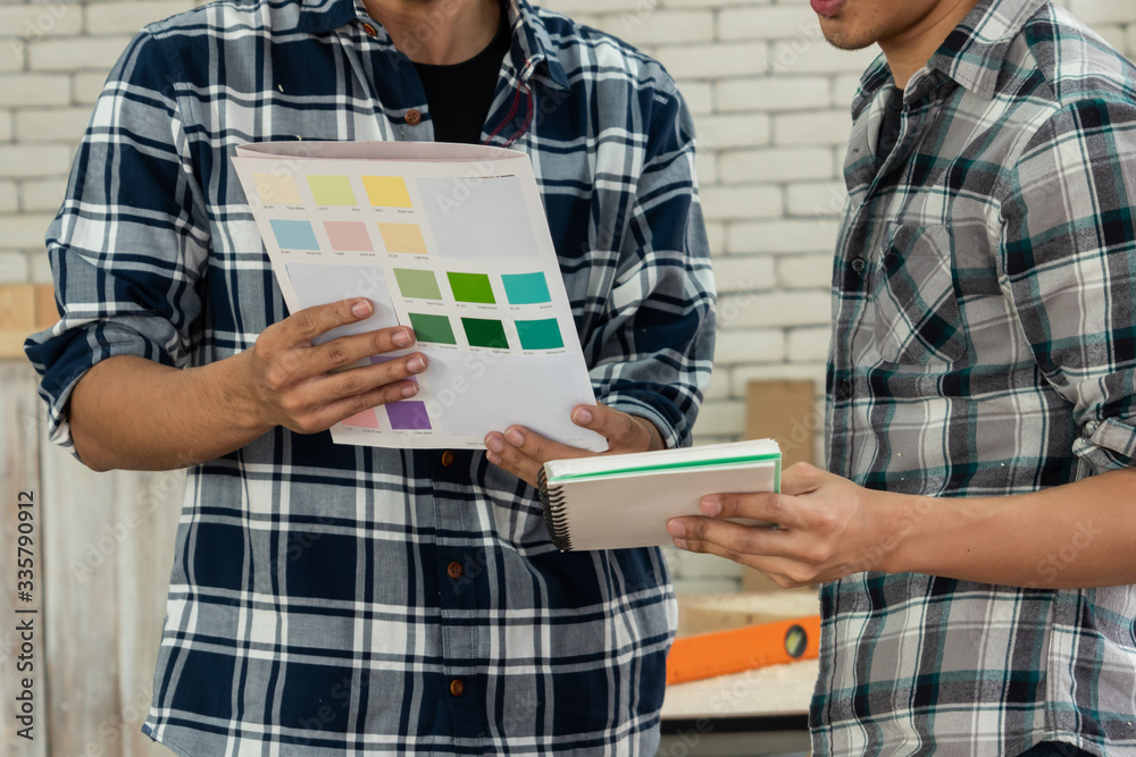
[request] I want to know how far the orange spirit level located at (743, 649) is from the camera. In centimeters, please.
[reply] 204.7
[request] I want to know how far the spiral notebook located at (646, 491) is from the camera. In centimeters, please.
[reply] 108.1
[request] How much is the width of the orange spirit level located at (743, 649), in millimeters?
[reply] 55
